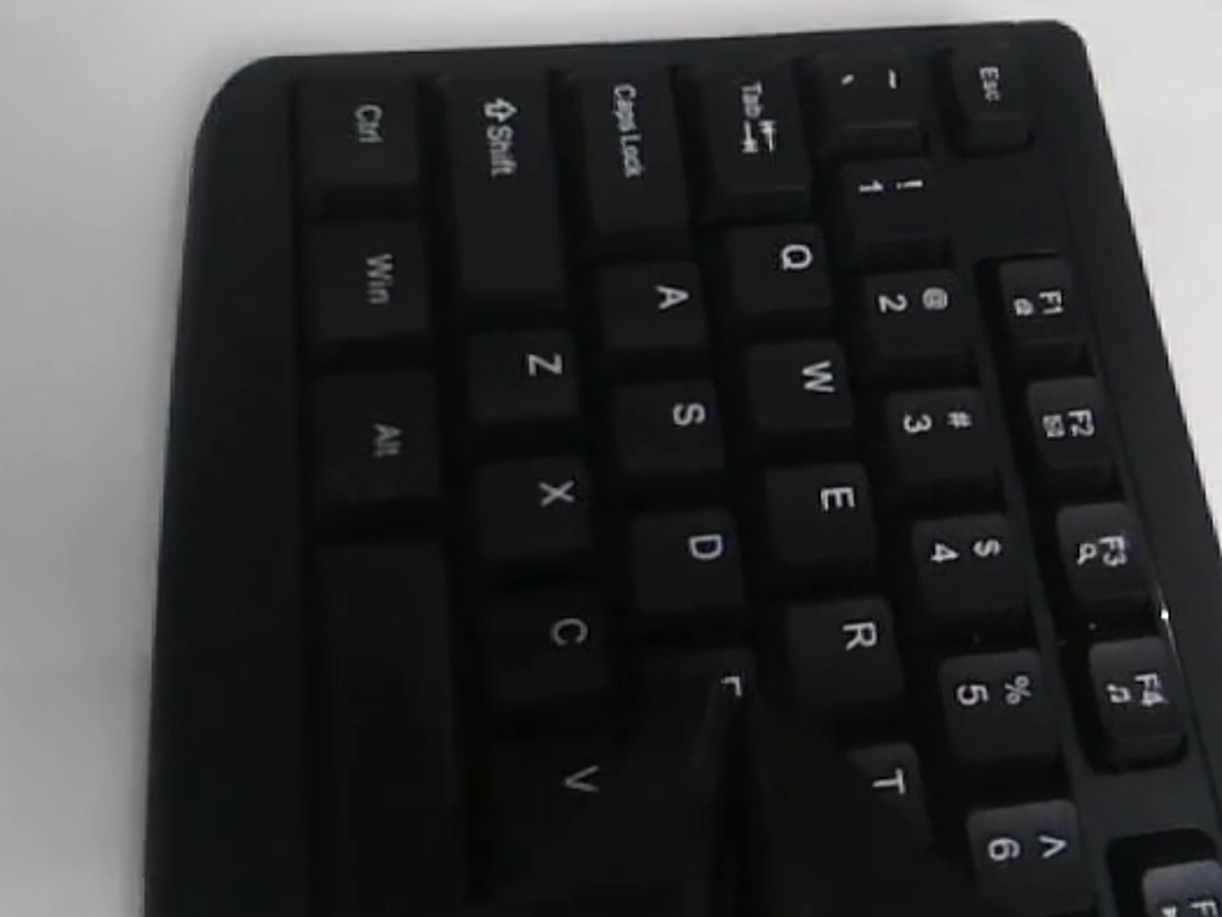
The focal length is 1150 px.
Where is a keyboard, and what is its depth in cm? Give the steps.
Position in the image: (614, 372)
Edges: (162, 562), (1220, 562)
Size in pixels = 1220 - 162 = 1058 px
Actual size: about 14.4 cm
Distance from the camera = focal length * actual size / size in pixels = 1150 * 14.4 / 1058 = 15.7 cm
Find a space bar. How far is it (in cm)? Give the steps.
Position in the image: (397, 857)
Edges: (324, 757), (454, 752)
Size in pixels = sqrt((454 - 324)^2 + (757 - 752)^2) = 130 px
Actual size: about 1.6 cm
Distance from the camera = focal length * actual size / size in pixels = 1150 * 1.6 / 130 = 14.2 cm
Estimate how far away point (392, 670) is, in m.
0.144
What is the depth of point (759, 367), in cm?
16.1
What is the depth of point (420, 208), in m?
0.164
